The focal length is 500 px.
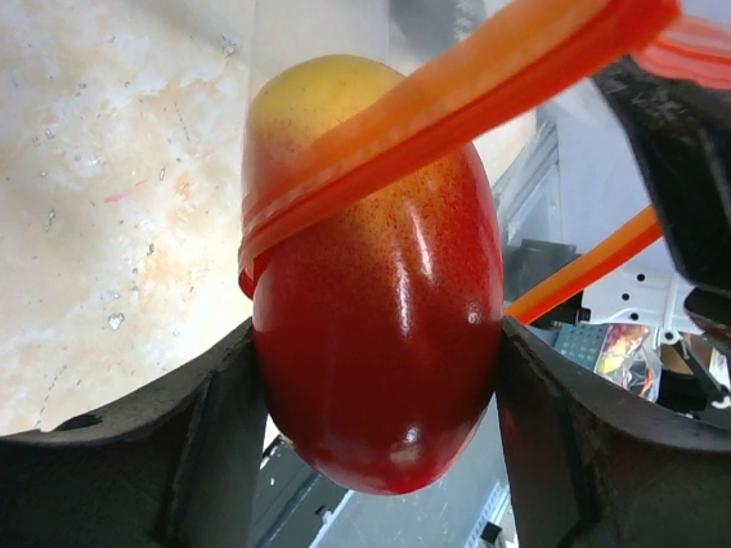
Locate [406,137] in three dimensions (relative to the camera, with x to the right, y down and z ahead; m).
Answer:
(0.007, -0.023, 0.083)

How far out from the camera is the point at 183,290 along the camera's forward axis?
1.016ft

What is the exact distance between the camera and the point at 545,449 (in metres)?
0.095

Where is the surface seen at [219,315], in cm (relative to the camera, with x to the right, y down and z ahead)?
(-9.6, 2.7, 33.4)

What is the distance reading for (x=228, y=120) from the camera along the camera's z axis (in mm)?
311

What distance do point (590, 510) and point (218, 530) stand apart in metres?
0.067

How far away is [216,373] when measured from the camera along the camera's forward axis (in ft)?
0.328

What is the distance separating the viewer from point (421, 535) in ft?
2.054

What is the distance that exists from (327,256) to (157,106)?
22.4 centimetres

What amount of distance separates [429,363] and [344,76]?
0.061 metres

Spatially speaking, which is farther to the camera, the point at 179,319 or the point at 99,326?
the point at 179,319

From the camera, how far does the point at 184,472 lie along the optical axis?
0.081 meters

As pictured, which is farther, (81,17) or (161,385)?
(81,17)

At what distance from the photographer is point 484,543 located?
2.618 feet

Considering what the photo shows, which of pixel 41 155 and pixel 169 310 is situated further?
pixel 169 310

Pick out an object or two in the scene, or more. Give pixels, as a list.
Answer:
- red-orange zipper (479,82)

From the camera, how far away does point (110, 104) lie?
0.840ft

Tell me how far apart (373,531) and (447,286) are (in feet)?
1.694
